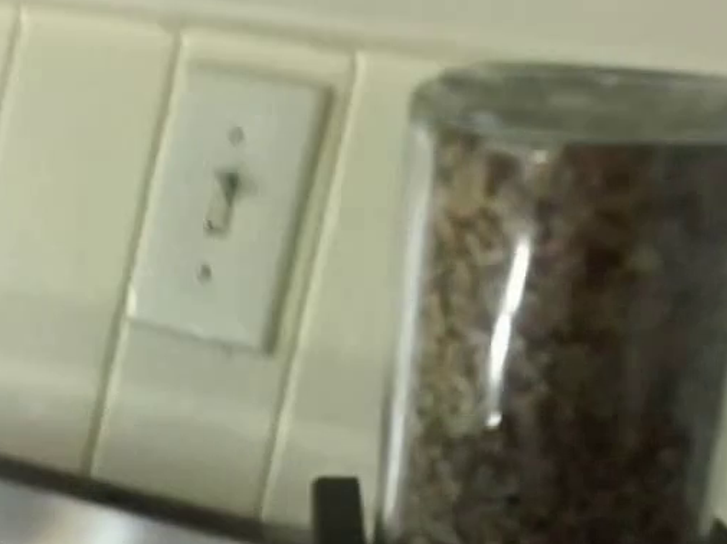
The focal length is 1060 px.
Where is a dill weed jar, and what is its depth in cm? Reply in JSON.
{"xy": [599, 176], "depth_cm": 10.9}
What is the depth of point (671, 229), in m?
0.110
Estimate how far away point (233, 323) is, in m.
0.456
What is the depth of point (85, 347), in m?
0.480
